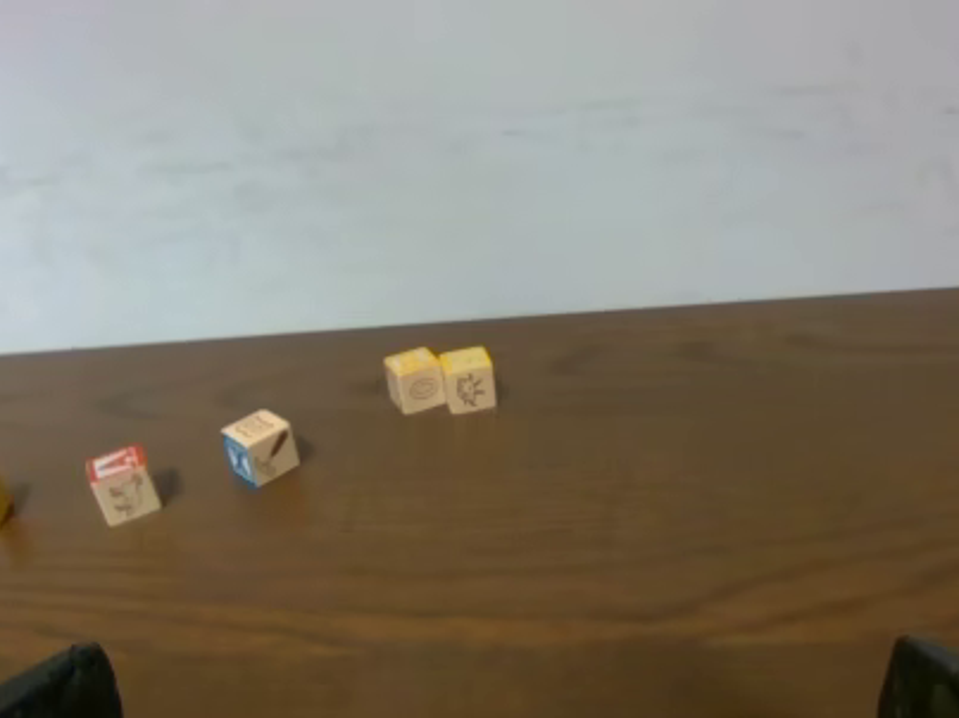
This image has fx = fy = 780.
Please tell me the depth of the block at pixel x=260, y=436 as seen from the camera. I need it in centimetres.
43.2 cm
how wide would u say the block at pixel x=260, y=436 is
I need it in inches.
1.5 in
